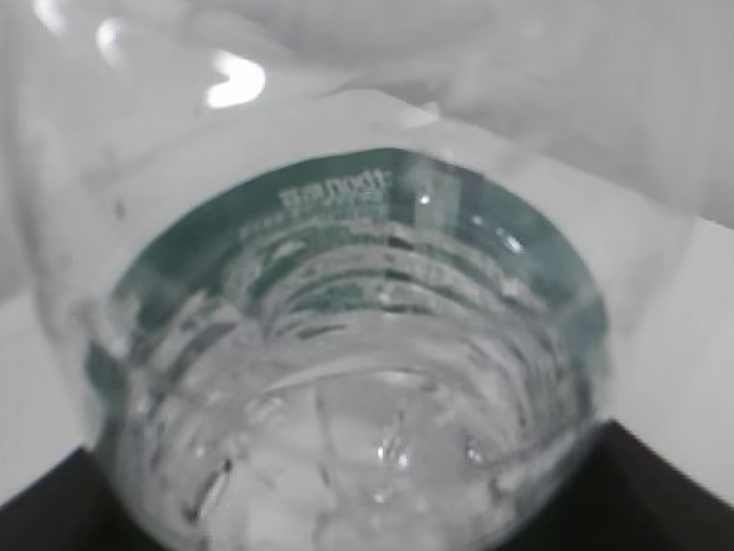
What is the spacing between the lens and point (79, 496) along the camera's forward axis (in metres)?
0.082

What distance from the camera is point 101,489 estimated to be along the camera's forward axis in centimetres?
8.3

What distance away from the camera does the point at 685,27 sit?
32.1 cm

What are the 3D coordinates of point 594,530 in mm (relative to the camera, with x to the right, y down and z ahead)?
(27, 30, 88)

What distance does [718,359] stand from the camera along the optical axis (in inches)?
10.48

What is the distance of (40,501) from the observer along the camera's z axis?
0.081 metres

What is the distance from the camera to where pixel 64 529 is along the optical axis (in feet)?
0.248

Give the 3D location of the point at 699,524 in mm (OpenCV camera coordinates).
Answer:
(34, 26, 76)

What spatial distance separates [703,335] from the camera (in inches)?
10.86

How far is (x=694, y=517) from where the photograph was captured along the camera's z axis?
0.078 metres

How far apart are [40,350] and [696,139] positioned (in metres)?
0.287

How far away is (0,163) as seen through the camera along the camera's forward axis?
0.338 meters

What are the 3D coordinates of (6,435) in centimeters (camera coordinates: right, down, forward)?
(-10.8, 4.8, 22.0)
